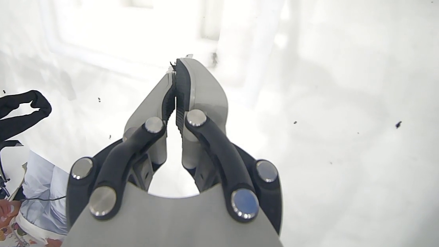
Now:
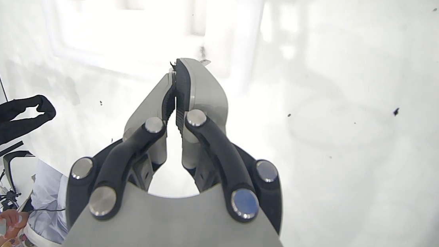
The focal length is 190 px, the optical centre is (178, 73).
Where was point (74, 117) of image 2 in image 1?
[70, 112]
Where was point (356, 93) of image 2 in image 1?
[362, 104]
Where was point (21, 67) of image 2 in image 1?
[11, 58]
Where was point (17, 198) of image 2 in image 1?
[6, 183]
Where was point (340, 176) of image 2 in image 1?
[339, 179]
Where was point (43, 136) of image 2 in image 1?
[36, 130]
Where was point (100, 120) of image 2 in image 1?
[98, 116]
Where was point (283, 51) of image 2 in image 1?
[295, 60]
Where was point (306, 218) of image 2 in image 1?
[302, 215]
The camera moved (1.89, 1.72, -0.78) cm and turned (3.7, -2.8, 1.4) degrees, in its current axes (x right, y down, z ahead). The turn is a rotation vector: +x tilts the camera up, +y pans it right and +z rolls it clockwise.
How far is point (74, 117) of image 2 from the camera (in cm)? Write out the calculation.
Match in image 1: (70, 112)
Lens distortion: small
Without the rotation = (70, 112) rotated by (-3.7, 2.8, -1.4) degrees = (82, 126)
Parallax in y = 126 - 117 = 9 px, too small to triangulate
Depth by eye ≈ 41.7 cm
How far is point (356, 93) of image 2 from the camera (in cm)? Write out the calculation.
Match in image 1: (362, 104)
Lens distortion: too large to triangulate
Depth by eye ≈ 16.3 cm
